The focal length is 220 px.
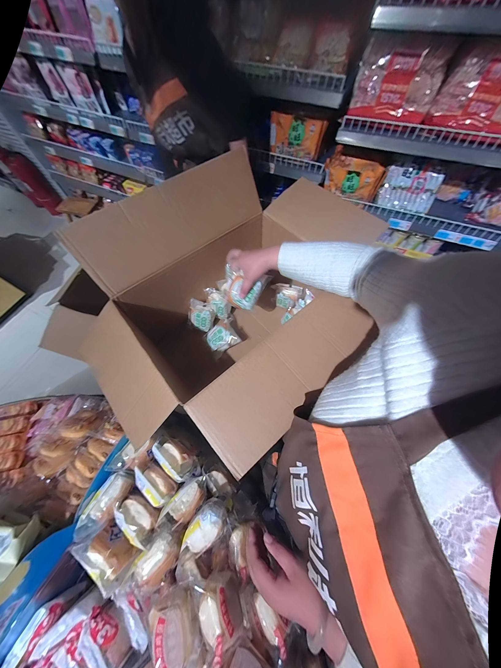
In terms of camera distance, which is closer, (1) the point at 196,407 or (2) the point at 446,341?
(2) the point at 446,341

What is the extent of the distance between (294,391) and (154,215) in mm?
509

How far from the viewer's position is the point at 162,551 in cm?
42.5

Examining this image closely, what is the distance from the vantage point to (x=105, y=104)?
1.225 metres

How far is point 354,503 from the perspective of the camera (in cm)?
21.9

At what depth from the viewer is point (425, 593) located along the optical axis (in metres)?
0.168

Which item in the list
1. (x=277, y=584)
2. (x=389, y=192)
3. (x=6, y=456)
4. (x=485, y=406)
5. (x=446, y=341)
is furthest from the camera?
(x=389, y=192)

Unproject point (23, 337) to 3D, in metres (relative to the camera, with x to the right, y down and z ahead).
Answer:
(-1.731, 0.029, 1.661)

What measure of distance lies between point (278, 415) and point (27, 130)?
2509 mm

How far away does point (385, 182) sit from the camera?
3.288 ft

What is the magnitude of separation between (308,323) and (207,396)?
0.267 m

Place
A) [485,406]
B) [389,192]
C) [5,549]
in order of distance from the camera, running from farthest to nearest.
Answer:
[389,192] → [5,549] → [485,406]

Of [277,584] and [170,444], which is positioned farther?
[170,444]

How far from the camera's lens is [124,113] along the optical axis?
1.317m

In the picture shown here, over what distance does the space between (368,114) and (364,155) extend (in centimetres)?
14.7

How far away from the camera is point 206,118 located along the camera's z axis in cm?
72.7

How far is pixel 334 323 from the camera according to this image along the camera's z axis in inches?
19.49

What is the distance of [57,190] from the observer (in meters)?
1.967

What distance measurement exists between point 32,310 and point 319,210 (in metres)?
2.236

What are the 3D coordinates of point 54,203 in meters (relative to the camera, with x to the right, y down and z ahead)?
(-1.806, -1.197, 2.003)

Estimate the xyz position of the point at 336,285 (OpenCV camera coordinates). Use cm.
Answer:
(17.2, -9.8, 43.7)

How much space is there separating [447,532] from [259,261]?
1.550 feet

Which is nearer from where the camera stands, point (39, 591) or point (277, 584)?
point (277, 584)
